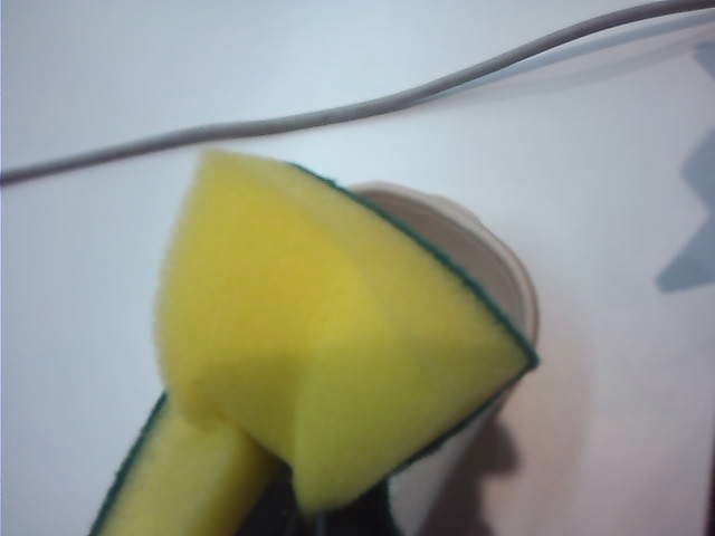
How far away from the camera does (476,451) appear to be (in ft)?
0.741

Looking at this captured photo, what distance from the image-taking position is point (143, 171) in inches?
12.55

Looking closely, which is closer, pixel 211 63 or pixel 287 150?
pixel 287 150

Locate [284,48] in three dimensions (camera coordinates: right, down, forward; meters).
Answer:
(-0.052, -0.140, 0.323)

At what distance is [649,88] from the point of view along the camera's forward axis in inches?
10.19

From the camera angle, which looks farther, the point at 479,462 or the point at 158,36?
the point at 158,36

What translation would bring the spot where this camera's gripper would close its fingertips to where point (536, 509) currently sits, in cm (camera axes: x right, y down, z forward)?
(8.0, 6.3, 11.9)

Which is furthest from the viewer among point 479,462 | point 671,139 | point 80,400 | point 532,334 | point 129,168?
point 129,168

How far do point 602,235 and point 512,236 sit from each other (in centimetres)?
4.1

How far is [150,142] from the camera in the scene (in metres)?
0.324

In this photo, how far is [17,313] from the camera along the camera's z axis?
0.309 m

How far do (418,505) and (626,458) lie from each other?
0.293 ft

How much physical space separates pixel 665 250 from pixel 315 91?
0.683 feet

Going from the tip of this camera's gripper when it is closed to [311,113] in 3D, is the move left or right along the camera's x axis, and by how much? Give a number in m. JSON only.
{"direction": "left", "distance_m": 0.024}

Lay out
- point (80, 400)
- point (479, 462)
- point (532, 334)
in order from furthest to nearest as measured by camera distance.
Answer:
point (80, 400) > point (479, 462) > point (532, 334)

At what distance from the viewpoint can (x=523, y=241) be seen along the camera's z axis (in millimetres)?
250

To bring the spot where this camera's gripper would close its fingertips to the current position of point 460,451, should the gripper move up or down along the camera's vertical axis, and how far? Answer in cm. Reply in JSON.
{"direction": "down", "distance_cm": 4.4}

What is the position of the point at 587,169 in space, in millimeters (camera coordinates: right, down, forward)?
(110, -50, 254)

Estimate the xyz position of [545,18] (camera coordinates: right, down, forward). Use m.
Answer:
(0.100, -0.141, 0.285)

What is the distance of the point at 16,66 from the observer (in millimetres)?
377

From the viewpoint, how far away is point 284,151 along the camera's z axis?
29.9cm

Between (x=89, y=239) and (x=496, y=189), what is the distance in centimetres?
24.3

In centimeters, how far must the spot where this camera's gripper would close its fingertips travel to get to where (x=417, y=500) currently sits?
14.6

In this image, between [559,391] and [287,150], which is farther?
[287,150]

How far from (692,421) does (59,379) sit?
31.8cm

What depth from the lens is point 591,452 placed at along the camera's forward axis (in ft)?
0.706

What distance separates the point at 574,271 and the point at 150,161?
0.257m
